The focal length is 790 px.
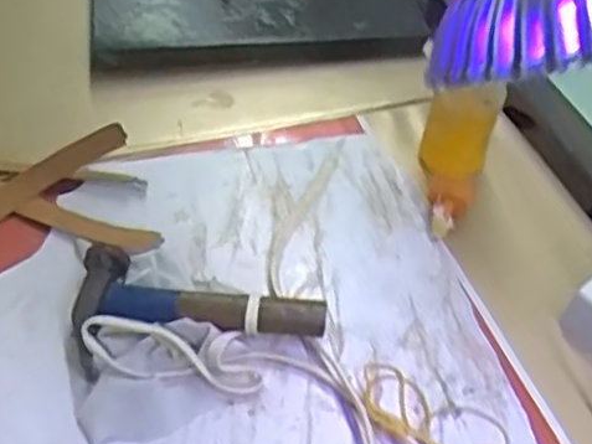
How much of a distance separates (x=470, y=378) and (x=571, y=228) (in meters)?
0.228

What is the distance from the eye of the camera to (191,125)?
660 mm

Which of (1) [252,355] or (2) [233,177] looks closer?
(1) [252,355]

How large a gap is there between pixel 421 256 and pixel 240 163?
0.513 feet

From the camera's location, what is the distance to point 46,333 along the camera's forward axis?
49.7 centimetres

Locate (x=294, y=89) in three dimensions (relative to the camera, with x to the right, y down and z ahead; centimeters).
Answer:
(-0.1, -11.5, 68.7)

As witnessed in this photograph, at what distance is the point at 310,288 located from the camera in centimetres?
54.3

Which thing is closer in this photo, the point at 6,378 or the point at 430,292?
the point at 6,378

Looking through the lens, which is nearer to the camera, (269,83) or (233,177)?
(233,177)

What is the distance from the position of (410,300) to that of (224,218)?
0.144 meters

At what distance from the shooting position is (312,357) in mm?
499

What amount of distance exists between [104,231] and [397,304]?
8.32 inches

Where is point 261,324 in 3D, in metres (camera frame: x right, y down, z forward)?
(-0.022, 0.064, 0.496)

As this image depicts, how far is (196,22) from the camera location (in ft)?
2.307

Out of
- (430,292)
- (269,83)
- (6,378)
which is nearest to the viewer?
(6,378)

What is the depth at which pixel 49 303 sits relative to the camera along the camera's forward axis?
1.681ft

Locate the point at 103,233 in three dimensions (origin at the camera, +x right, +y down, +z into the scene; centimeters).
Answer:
(-13.7, 0.8, 55.7)

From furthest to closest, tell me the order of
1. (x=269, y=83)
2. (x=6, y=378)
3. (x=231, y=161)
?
(x=269, y=83)
(x=231, y=161)
(x=6, y=378)

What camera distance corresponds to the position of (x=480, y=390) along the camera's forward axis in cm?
50.2

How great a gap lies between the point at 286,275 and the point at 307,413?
0.341ft

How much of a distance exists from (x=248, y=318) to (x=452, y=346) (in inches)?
5.32

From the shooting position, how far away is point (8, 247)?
54.4 cm

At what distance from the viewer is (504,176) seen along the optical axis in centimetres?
68.1
